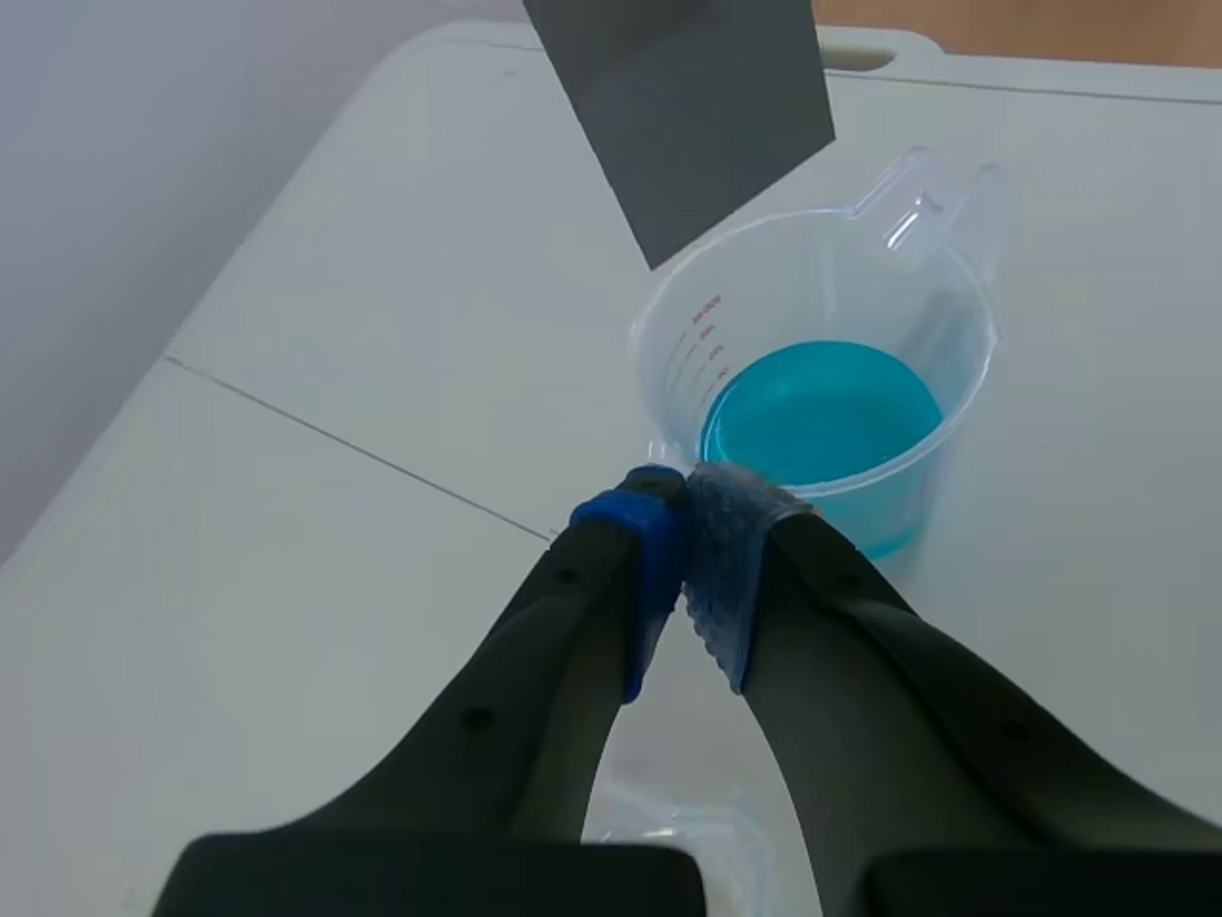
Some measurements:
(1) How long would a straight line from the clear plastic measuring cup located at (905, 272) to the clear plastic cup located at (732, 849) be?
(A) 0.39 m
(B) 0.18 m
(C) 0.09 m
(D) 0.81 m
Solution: (B)
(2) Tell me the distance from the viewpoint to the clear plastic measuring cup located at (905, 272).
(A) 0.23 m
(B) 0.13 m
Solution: (A)
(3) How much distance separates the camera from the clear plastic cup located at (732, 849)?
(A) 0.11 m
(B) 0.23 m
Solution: (B)
